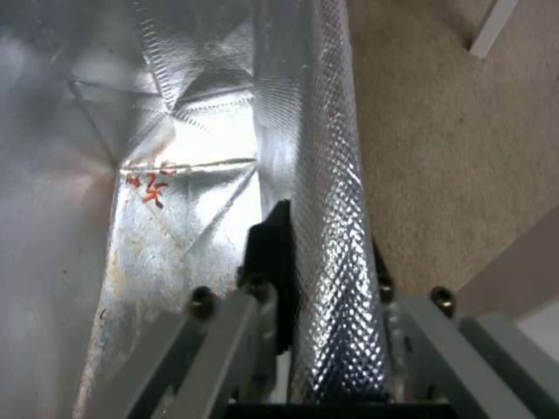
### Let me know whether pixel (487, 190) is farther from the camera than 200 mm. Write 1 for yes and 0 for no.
1

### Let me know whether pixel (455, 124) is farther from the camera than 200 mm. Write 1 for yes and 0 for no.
1

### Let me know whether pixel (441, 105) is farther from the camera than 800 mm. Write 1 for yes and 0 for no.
0

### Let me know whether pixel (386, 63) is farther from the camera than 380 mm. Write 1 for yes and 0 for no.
1

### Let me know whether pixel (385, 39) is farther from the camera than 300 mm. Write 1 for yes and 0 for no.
1

